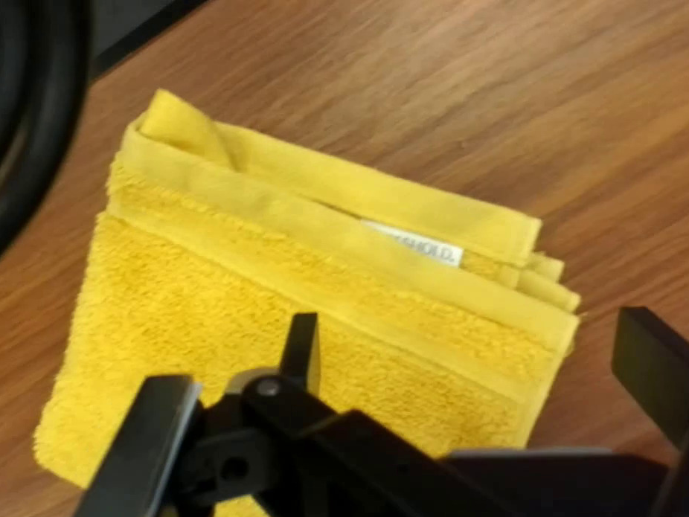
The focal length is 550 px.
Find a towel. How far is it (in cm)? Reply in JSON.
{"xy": [243, 240], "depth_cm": 19.7}
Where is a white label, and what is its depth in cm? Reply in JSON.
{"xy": [431, 248], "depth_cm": 19.2}
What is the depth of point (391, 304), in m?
0.197
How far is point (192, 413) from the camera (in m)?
0.105
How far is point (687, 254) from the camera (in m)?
0.216
